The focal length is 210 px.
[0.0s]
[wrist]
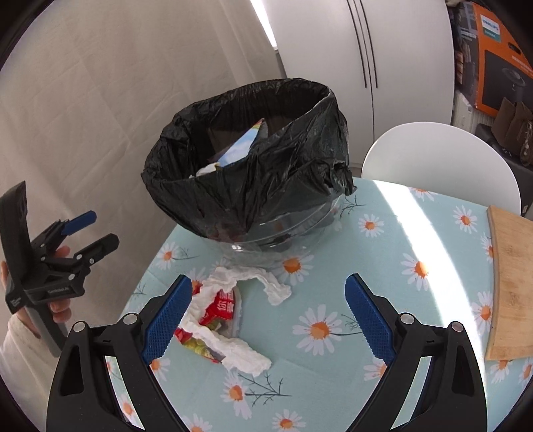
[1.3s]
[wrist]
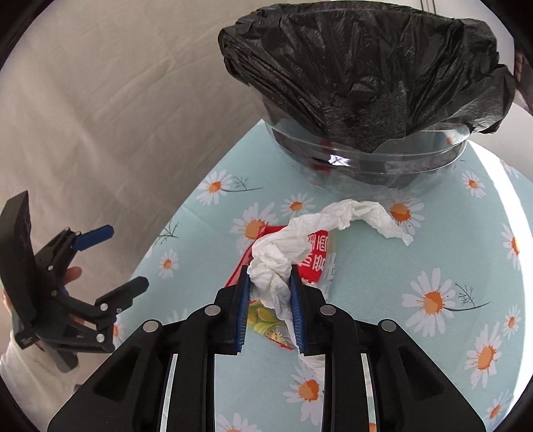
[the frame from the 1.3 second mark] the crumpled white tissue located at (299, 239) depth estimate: 5 inches.
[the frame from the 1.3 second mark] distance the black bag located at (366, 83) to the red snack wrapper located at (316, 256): 6 inches.
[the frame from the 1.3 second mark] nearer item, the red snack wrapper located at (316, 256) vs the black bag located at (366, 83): The black bag.
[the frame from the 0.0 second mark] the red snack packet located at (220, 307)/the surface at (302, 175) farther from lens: The red snack packet located at (220, 307).
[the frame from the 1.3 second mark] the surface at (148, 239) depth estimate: 19 inches.
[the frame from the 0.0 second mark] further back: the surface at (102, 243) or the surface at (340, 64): The surface at (340, 64).
